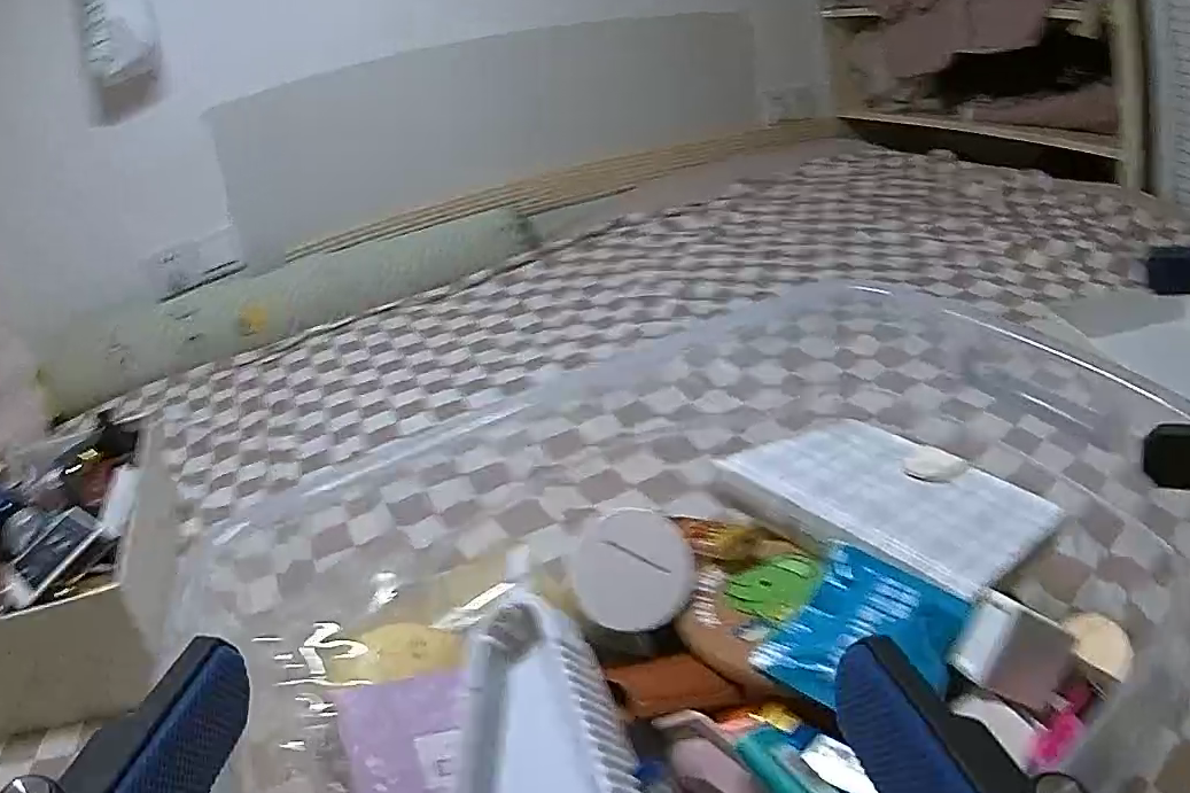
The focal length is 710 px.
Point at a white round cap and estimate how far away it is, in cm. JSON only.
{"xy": [636, 566], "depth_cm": 27.0}
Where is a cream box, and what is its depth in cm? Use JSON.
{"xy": [26, 653], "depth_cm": 40.0}
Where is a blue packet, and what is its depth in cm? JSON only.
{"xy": [865, 619], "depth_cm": 22.2}
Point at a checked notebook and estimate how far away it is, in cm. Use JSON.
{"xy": [887, 498], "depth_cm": 29.0}
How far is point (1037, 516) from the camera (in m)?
0.260
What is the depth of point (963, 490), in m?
0.290
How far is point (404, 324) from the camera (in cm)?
104.9
